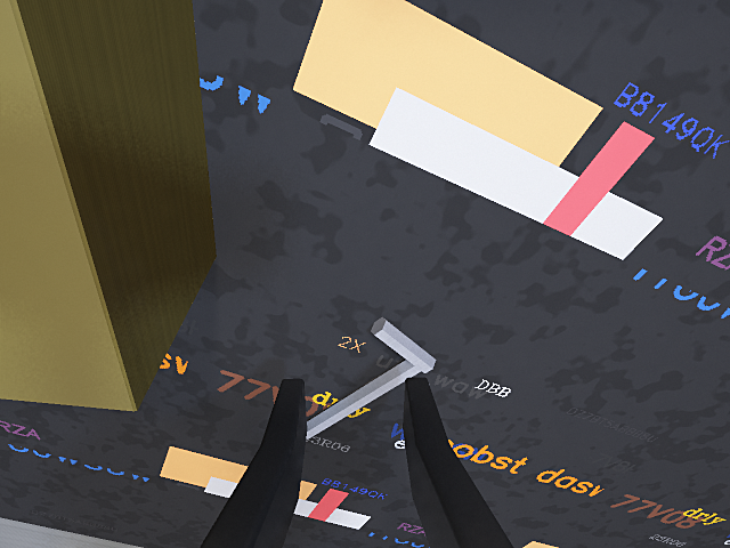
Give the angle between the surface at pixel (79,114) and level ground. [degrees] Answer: 90 degrees
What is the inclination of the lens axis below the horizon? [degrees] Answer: 53 degrees
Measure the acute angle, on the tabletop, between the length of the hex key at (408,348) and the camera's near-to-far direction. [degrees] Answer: 43 degrees
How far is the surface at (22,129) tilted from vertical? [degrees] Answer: 90 degrees
